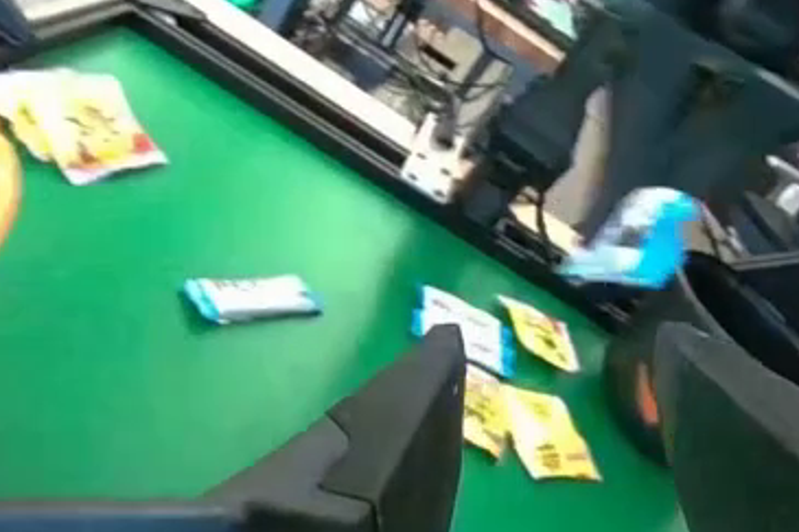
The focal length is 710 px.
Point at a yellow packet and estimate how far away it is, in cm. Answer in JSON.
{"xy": [550, 445], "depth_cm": 52.3}
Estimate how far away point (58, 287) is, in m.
0.387
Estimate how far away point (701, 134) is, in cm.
22.8
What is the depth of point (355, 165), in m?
0.678
